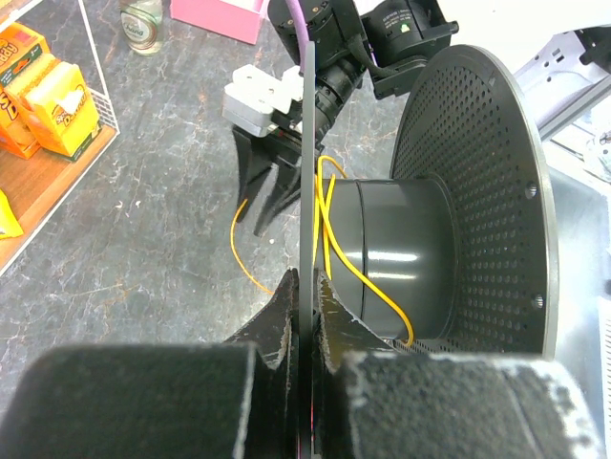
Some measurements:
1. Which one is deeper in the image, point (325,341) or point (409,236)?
point (409,236)
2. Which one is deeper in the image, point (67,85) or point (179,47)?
point (179,47)
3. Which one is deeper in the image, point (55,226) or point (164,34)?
point (164,34)
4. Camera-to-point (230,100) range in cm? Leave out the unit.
27.7
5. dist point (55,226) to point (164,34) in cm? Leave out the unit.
41.3
